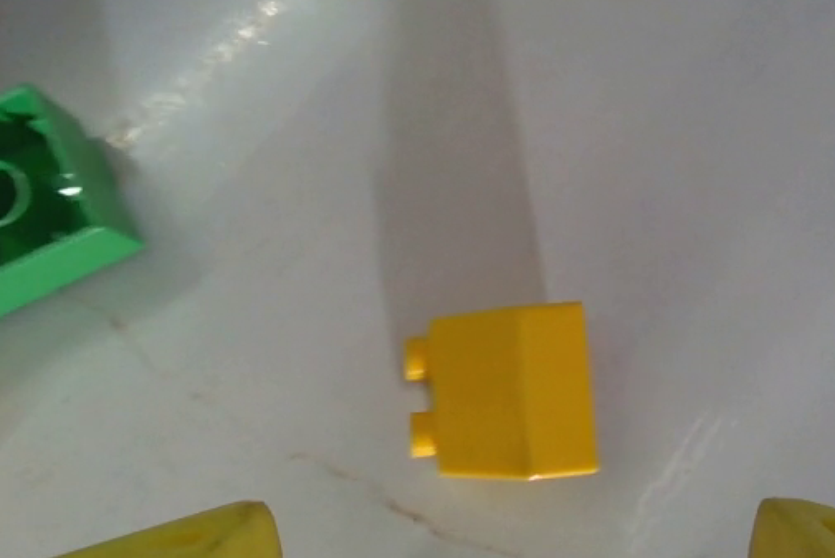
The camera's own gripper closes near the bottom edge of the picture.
### State the lateral offset of the green lego with respect to the gripper tips.
That's 8.8 cm to the left.

### How much approach distance remains between the fingertips and the green lego?
4.7 cm from the fingertips.

### For the green lego, give the up-or-down offset from the gripper's boresight in the wrist image.
Shift 3.0 cm up to line up.

